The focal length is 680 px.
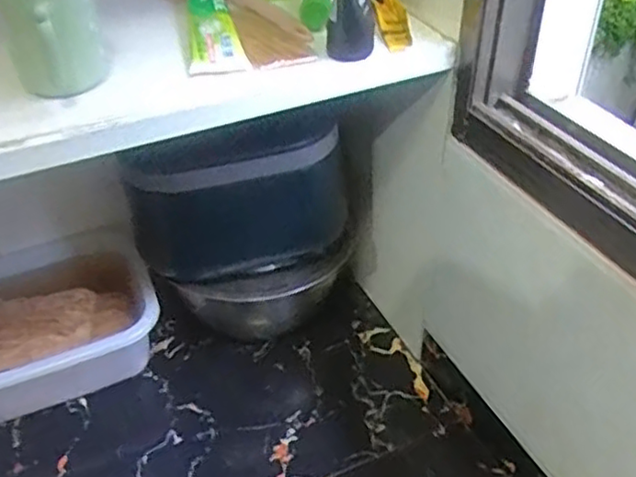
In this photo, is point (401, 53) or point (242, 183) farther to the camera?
point (242, 183)

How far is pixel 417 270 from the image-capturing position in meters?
0.842

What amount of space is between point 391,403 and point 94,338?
0.379 meters

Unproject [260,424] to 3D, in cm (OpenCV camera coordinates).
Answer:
(-7.2, 23.2, 85.0)

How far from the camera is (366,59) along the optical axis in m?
0.598

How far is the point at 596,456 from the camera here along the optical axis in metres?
0.638

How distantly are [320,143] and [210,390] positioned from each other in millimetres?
363

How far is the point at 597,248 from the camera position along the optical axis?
0.583 metres

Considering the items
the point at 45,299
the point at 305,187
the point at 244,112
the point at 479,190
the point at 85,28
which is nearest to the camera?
the point at 85,28

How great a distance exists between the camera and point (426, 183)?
74.3cm

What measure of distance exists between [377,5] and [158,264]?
40.4cm

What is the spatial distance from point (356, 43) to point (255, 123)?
0.109 meters

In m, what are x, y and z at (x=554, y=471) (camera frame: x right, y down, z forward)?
(0.237, 0.233, 0.692)

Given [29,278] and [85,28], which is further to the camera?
[29,278]

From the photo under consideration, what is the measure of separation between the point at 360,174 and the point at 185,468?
404 mm

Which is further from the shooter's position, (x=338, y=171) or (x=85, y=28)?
(x=338, y=171)

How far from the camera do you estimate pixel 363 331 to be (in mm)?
943

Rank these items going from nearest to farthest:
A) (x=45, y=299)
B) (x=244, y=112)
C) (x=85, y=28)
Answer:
(x=85, y=28) → (x=244, y=112) → (x=45, y=299)

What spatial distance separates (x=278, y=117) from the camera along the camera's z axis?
0.588 meters

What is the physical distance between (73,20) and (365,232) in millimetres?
481

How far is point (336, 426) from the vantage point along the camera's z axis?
2.793 ft

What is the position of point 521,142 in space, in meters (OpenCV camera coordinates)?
(0.179, -0.084, 0.601)

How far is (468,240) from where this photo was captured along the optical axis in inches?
29.01
